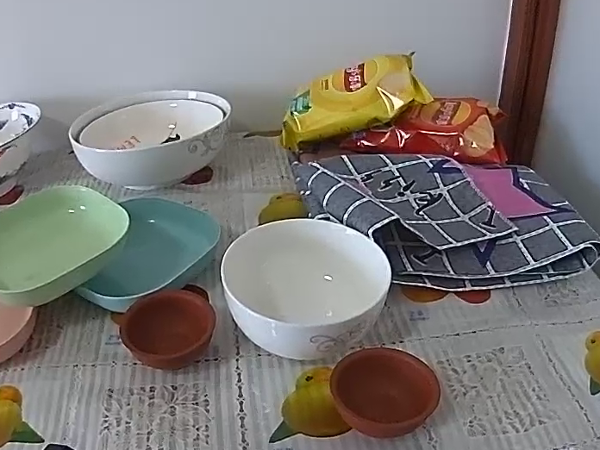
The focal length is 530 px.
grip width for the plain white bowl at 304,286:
118 mm
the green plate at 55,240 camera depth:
443 mm
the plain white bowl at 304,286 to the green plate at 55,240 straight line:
233 mm
